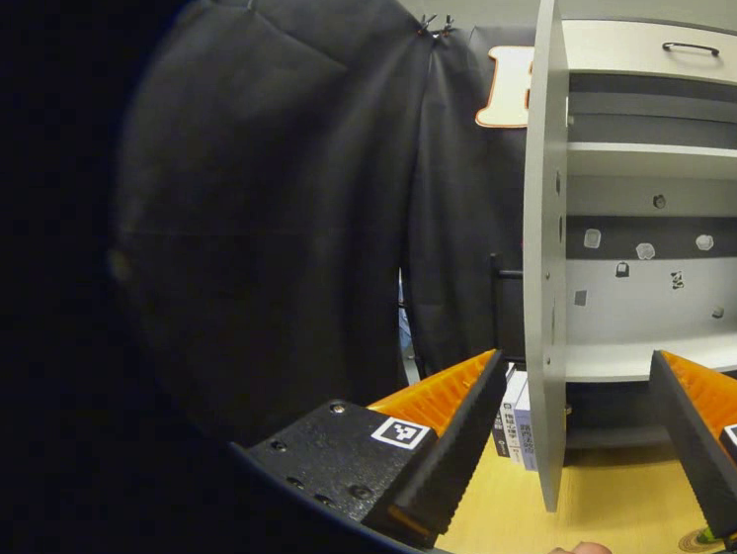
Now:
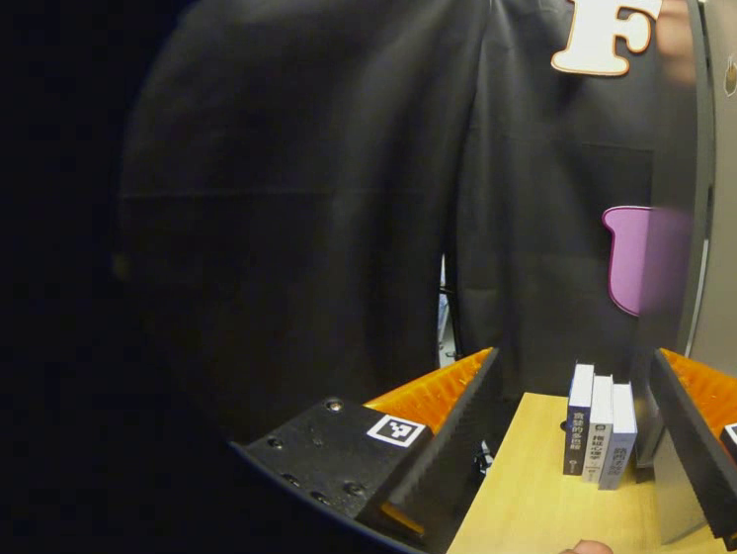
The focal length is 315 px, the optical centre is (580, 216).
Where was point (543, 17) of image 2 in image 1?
[470, 76]
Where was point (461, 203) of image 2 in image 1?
[411, 236]
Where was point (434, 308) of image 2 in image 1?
[395, 321]
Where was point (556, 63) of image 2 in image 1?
[479, 120]
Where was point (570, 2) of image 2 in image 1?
[492, 60]
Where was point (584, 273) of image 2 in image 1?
[512, 289]
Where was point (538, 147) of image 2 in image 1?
[469, 189]
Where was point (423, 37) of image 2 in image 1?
[371, 109]
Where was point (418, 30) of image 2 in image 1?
[366, 104]
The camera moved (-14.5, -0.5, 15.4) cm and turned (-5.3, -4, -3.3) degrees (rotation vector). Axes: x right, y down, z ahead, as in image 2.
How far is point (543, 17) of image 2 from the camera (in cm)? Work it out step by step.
Same point in image 1: (470, 76)
Lens distortion: too large to triangulate
Depth ~ 63.2 cm
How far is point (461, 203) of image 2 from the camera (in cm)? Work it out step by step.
Same point in image 1: (411, 236)
Lens distortion: too large to triangulate
Depth ~ 62.0 cm
